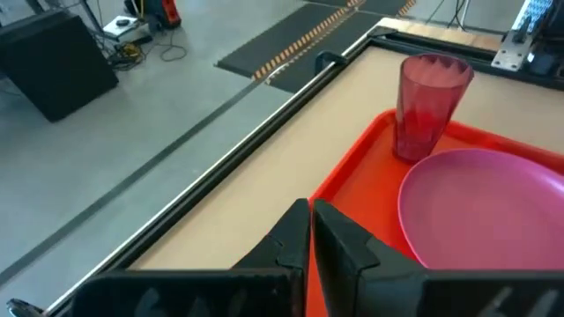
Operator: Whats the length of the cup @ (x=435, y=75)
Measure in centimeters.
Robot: 15.9
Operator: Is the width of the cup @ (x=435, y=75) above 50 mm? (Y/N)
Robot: Y.
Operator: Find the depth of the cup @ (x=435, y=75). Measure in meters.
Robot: 0.413
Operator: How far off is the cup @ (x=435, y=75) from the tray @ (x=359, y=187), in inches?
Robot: 8.0
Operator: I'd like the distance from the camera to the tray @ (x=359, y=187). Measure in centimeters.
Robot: 47.1
